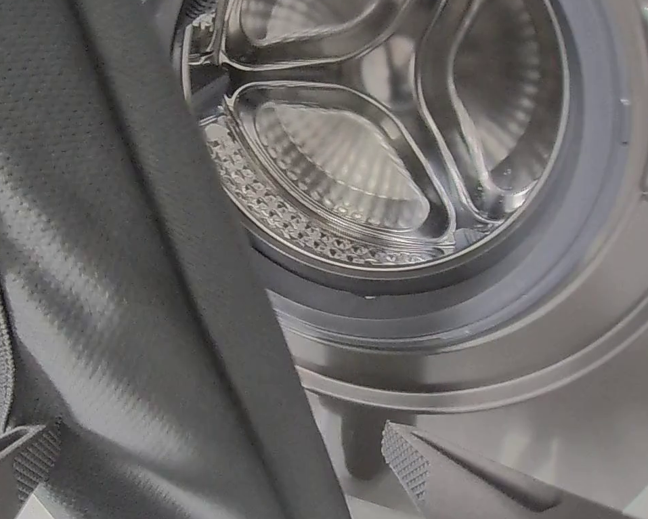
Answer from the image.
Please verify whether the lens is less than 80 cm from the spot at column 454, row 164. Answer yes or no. yes
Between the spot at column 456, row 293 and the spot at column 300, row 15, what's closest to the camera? the spot at column 456, row 293
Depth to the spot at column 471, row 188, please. 48.9 cm
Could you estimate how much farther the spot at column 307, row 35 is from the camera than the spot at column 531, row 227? 20.2 cm
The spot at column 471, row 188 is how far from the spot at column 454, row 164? 4.2 cm
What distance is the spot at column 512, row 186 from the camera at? 47.3 cm
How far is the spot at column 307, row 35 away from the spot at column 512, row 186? 34.1 cm
